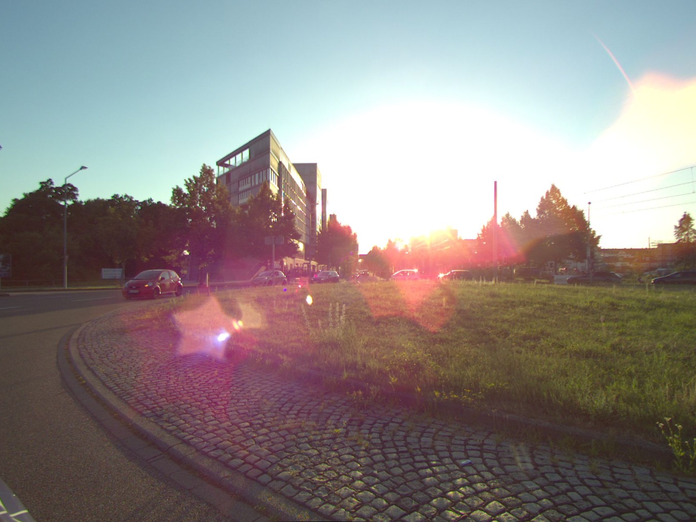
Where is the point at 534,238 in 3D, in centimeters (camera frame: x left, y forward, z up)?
(-3011, 7159, 355)

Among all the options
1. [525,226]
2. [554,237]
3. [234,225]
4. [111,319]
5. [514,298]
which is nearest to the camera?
[111,319]

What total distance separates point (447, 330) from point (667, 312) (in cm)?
614

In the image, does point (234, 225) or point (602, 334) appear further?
point (234, 225)

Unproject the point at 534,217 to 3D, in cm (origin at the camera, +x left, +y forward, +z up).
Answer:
(-2942, 7021, 673)

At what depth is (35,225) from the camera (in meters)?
57.2

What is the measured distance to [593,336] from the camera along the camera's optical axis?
709 cm

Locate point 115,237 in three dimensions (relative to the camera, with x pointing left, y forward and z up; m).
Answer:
(21.97, 39.91, 2.15)

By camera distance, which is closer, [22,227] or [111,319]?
[111,319]

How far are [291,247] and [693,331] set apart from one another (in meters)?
49.5

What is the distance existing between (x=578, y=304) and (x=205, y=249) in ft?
135

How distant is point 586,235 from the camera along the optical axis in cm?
6993

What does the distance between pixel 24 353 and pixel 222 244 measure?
40.7 meters

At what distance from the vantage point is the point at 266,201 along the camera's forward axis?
55413mm

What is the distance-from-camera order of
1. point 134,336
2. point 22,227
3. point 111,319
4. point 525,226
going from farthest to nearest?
1. point 525,226
2. point 22,227
3. point 111,319
4. point 134,336

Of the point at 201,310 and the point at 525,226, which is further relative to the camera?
the point at 525,226

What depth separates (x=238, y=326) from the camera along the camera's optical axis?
8729 millimetres

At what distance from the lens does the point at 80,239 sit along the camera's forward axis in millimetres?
62178

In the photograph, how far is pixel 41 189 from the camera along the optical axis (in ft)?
216

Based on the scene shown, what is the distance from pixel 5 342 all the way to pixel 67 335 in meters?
1.13

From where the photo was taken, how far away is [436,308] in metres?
11.6

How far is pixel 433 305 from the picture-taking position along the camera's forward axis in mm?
12617

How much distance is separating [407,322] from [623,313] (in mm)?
5260
